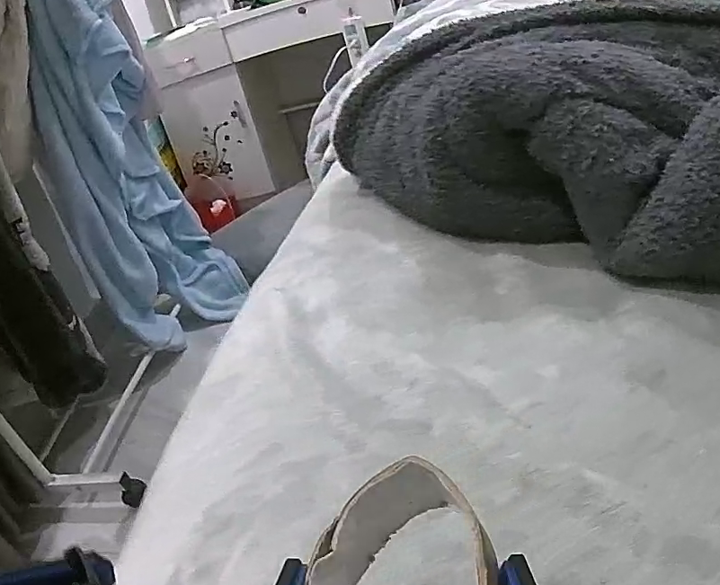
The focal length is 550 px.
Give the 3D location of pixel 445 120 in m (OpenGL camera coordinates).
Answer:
(0.052, 0.112, -0.341)

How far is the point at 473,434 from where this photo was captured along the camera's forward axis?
0.233 m

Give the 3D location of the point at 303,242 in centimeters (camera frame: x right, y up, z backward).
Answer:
(-5.0, 4.5, -48.6)

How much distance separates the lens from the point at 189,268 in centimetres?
134.3

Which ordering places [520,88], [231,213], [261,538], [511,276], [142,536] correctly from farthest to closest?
1. [231,213]
2. [511,276]
3. [520,88]
4. [142,536]
5. [261,538]

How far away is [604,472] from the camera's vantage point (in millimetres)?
198

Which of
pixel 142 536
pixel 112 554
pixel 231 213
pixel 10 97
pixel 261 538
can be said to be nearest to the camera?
pixel 261 538

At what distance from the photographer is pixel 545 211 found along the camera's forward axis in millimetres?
358

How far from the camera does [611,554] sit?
0.546 feet

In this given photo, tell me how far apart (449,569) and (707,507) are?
10.5 cm

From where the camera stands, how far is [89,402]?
115.6 centimetres

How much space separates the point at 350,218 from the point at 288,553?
33.1 centimetres

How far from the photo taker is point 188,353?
1.221 meters

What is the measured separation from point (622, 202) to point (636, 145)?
4.2cm

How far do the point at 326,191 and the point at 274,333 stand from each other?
10.40 inches

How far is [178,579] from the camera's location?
0.207 metres

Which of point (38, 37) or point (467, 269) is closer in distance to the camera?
point (467, 269)

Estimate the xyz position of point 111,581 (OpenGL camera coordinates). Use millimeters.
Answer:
(-81, -86, -144)

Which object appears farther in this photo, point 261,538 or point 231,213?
point 231,213

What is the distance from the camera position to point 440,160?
360 mm

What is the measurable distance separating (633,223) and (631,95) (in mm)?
88
